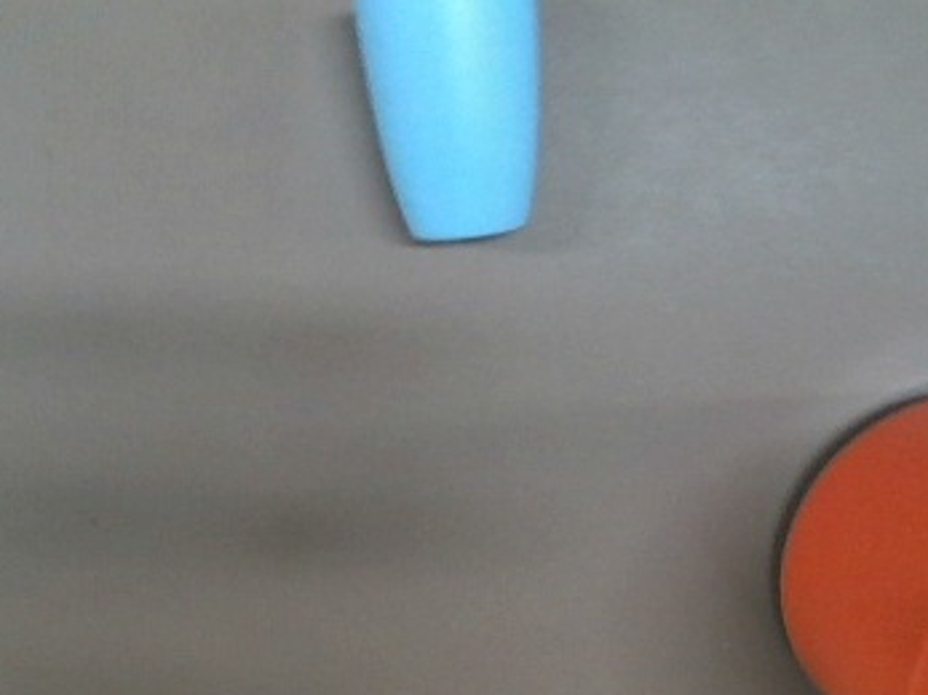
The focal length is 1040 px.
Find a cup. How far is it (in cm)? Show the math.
Position in the image: (447, 38)
Edge pixels: (374, 113), (538, 95)
Span in the image = √((538 - 374)² + (113 - 95)²) = 165 px
Physical span ≈ 7.1 cm
Distance from the camera = focal length · physical span / span in the image = 1040 · 7.1 / 165 = 44.8 cm
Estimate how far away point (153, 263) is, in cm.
50.6
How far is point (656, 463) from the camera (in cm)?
51.8
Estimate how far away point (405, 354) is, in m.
0.512
